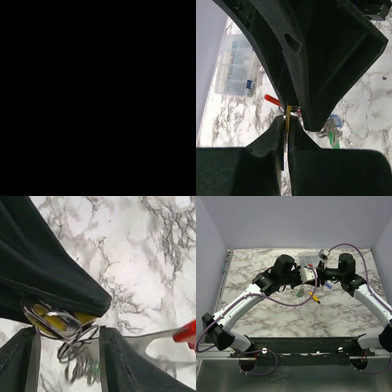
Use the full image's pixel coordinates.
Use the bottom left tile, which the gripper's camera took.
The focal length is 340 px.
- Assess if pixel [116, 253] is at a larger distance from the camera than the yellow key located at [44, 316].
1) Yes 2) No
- 1) Yes
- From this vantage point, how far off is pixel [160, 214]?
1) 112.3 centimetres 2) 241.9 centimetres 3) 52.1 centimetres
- 3) 52.1 centimetres
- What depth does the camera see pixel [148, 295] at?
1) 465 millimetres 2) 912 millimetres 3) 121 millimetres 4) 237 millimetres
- 1) 465 millimetres
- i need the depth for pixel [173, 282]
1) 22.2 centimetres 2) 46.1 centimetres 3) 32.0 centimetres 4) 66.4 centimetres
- 2) 46.1 centimetres
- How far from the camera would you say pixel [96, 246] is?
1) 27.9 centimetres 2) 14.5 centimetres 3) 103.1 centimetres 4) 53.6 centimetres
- 4) 53.6 centimetres
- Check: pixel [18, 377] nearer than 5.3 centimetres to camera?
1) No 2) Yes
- 1) No
